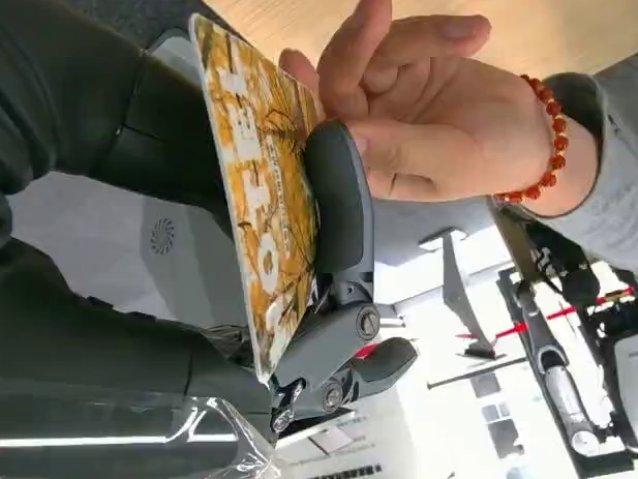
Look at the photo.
sensor-to-pixel (617,373) distance (meters): 1.47
estimated depth of pixel (561,369) (meters): 1.63
viewer distance to pixel (609,377) (meters): 1.53
pixel (566,275) camera depth (meters): 1.67
depth at pixel (637,347) (meters): 1.45
